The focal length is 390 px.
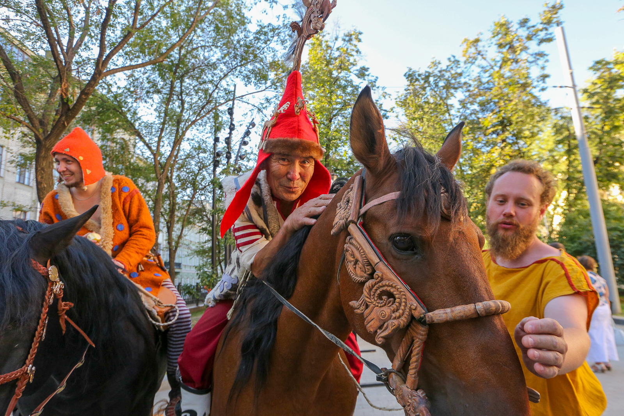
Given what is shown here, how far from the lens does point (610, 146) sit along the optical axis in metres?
16.8

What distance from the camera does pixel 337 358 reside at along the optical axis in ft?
7.42

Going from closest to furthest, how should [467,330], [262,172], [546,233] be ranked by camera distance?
[467,330]
[262,172]
[546,233]

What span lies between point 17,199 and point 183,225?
12246 millimetres

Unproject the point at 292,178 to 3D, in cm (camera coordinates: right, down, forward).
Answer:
(-13, -19, 256)

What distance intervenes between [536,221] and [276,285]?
5.41 feet

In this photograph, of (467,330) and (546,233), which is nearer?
(467,330)

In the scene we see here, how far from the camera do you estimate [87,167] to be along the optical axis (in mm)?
3424

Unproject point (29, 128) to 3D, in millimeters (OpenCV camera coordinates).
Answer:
(-7052, -1988, 9742)

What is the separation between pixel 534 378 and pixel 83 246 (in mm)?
2746

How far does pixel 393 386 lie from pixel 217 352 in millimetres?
1379

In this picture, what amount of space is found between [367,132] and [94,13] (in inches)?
473

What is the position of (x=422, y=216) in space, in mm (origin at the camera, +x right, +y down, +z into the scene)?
(394, 29, 1385)

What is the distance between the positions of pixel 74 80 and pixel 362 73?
10.5m

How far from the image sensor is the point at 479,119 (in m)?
16.6

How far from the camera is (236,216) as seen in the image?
2482mm

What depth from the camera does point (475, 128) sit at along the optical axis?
1628 centimetres

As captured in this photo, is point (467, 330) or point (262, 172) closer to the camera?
point (467, 330)

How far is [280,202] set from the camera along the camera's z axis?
8.96 feet

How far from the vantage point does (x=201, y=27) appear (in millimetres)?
15828

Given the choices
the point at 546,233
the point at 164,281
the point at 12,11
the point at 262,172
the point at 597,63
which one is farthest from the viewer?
the point at 546,233

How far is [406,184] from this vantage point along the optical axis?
1458 mm
